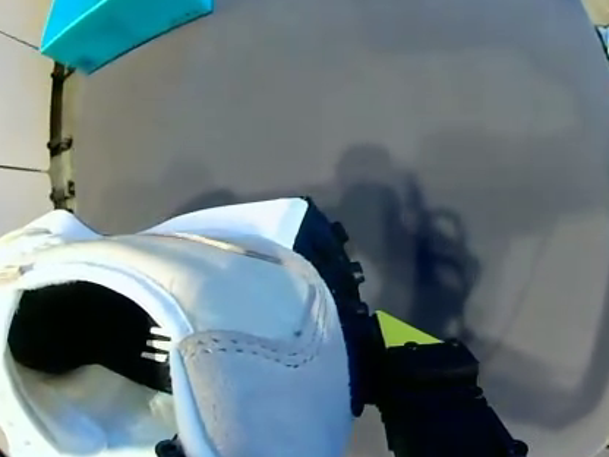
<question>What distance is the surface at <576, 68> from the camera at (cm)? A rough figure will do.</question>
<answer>28 centimeters</answer>
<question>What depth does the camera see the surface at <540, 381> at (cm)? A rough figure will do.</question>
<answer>34 centimeters</answer>
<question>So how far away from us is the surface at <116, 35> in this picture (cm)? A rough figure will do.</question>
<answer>37 centimeters</answer>
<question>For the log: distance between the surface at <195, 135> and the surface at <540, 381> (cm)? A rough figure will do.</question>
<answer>64 centimeters</answer>
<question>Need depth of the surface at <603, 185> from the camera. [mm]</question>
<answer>293 millimeters</answer>
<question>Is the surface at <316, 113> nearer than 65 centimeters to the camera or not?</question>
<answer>Yes</answer>
